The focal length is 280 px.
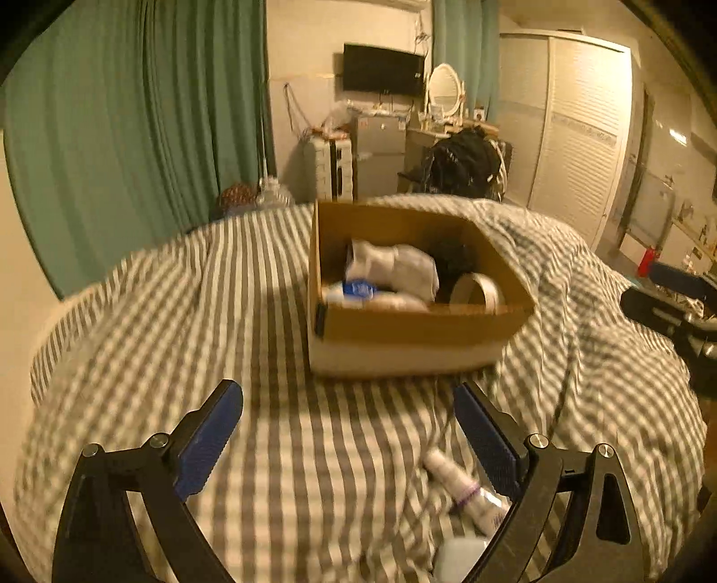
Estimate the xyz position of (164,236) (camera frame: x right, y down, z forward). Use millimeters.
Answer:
(-1340, -506, 1627)

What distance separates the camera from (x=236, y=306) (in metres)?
0.337

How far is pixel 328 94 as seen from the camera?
5.571ft

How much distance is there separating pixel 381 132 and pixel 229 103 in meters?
1.221

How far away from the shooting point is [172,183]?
1.633m

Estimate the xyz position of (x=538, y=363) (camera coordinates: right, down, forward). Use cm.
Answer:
(22.7, 7.0, 26.8)

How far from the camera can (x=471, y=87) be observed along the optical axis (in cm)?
183.3

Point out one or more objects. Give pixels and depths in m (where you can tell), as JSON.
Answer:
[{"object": "purple band", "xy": [466, 495]}, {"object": "tape roll", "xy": [477, 289], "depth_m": 0.294}, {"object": "bed cover", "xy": [269, 341], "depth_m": 0.296}, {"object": "cardboard box", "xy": [417, 328], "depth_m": 0.210}, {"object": "blue packet", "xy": [359, 288], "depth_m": 0.314}]

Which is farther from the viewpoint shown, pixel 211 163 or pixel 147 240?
pixel 211 163

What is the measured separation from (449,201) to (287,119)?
5.965ft

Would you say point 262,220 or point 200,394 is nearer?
point 200,394

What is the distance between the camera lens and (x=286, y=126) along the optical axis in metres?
1.781

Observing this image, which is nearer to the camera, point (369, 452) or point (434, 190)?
point (369, 452)

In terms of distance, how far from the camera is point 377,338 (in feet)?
0.707

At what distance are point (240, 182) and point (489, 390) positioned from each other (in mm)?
2377

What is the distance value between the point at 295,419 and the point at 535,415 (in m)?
0.242

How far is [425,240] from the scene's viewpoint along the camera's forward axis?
0.357 meters

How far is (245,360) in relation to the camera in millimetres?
270
